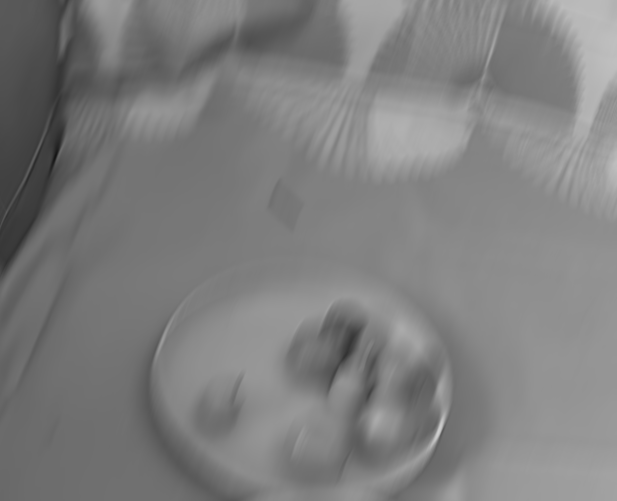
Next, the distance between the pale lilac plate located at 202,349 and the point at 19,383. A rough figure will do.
approximately 13 cm
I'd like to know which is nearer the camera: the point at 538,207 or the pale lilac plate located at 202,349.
the pale lilac plate located at 202,349
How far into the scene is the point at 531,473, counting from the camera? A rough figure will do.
approximately 41 cm
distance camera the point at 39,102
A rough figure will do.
approximately 59 cm
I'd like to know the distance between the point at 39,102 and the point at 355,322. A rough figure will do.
approximately 38 cm
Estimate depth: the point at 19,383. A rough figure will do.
approximately 41 cm
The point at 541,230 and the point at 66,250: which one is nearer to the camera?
the point at 66,250
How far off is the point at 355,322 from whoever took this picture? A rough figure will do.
approximately 46 cm
